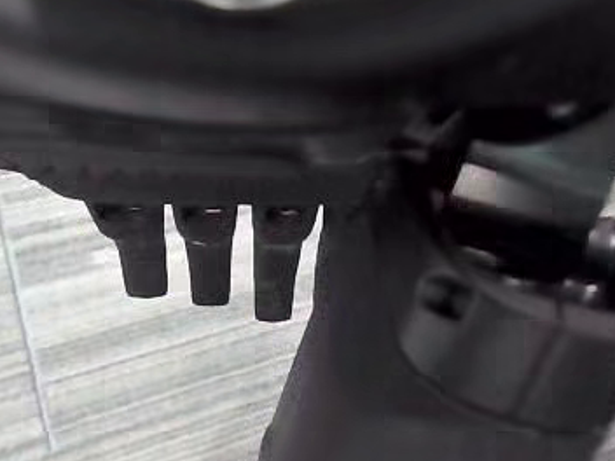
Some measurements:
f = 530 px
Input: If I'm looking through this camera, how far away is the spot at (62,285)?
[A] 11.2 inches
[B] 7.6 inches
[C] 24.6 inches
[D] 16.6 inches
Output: C
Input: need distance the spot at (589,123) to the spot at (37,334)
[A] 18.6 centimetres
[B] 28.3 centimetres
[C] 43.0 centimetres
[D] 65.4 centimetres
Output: D
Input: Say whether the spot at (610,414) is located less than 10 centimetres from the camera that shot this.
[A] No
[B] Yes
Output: B
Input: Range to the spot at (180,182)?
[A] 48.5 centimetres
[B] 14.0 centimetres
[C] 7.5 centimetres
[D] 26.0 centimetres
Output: C
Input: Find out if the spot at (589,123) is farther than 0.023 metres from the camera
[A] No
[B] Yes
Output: B
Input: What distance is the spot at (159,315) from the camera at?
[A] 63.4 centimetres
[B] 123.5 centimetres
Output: A
